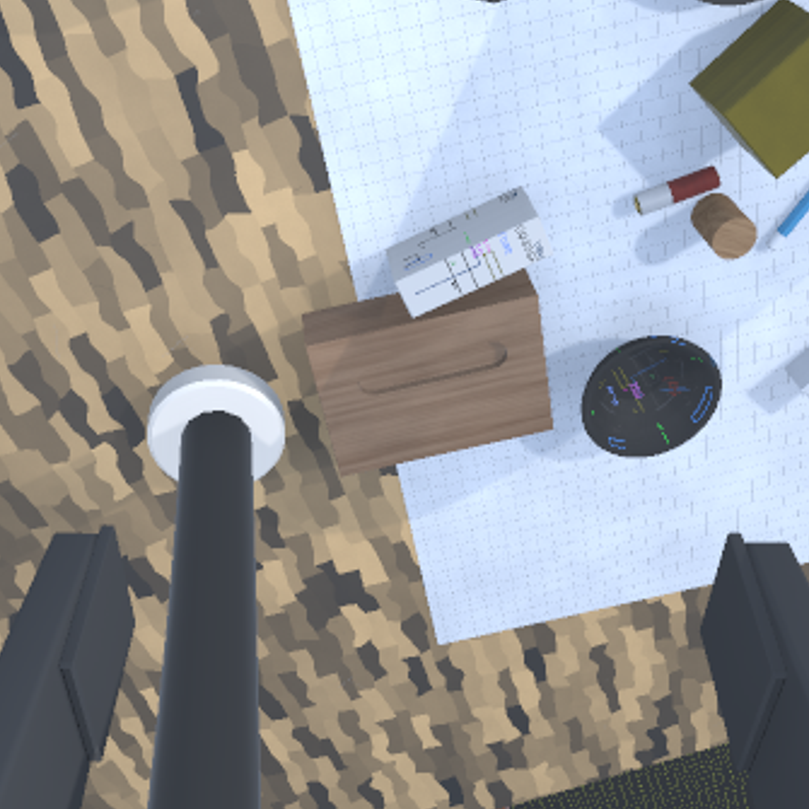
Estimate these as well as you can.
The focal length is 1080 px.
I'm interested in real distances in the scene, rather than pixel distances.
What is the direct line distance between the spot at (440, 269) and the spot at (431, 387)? About 0.09 m.
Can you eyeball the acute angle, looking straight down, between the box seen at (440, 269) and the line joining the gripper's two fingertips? About 25 deg.
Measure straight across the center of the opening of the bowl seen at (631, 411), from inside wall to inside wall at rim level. About 0.09 m.
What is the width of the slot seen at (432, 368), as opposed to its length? About 0.02 m.
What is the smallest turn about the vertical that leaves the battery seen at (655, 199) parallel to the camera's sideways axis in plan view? About 19 deg.
